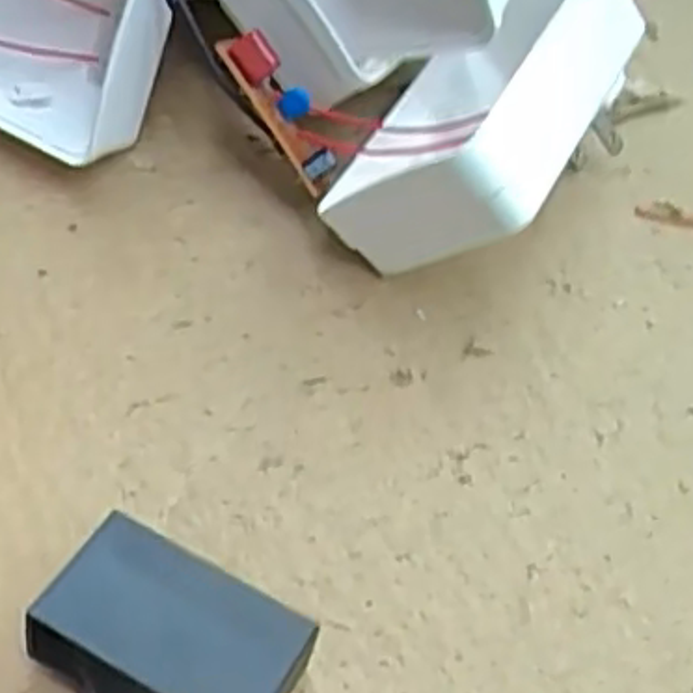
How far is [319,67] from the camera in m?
0.282

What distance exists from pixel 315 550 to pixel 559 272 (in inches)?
4.06

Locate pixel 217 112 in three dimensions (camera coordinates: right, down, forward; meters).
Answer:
(-0.037, -0.066, 0.302)

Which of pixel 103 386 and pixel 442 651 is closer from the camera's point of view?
pixel 442 651

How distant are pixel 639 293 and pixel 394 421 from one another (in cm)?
8.0

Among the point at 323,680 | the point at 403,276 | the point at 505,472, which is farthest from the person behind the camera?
the point at 403,276

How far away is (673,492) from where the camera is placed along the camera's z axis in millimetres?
246

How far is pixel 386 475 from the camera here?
0.789 feet

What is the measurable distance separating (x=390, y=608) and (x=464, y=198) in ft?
0.300

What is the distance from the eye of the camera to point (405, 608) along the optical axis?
0.731ft

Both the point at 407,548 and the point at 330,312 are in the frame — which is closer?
the point at 407,548

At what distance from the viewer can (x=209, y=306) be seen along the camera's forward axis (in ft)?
0.862

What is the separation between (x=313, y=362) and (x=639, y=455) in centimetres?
8.0

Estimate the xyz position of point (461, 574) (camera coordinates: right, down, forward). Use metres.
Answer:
(0.025, 0.049, 0.229)

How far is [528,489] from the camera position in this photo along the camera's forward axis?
243 millimetres

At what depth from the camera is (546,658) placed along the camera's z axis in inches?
8.61

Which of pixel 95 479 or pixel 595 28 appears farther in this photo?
pixel 595 28

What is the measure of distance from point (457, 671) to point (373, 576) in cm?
2.6

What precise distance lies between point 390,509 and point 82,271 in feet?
0.324

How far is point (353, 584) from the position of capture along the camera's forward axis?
8.84 inches

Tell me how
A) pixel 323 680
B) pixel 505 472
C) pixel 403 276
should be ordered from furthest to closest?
pixel 403 276 > pixel 505 472 > pixel 323 680

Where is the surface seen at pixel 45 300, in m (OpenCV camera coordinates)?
(-0.074, -0.011, 0.256)

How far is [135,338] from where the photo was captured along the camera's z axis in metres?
0.256
